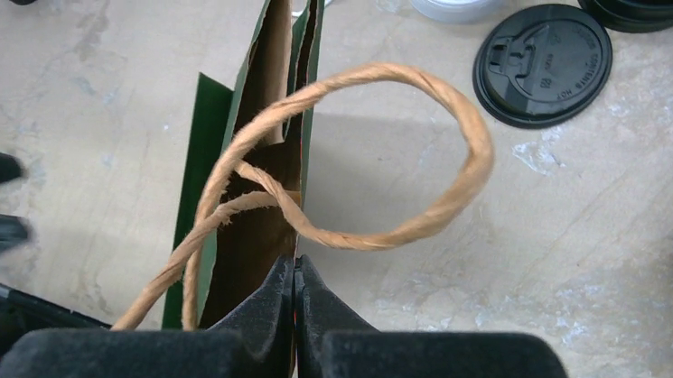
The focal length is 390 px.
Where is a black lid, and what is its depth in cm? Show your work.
Position in the image: (545, 56)
Endpoints: (500, 23), (584, 108)
Size in the image = √((584 − 500)² + (108 − 23)²) = 120 px
Physical size ≈ 8.6 cm
Distance = focal length × physical size ÷ size in the image = 390 × 8.6 ÷ 120 = 27.9 cm
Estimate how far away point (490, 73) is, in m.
0.288
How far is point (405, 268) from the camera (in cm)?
32.9
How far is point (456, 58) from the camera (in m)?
0.312
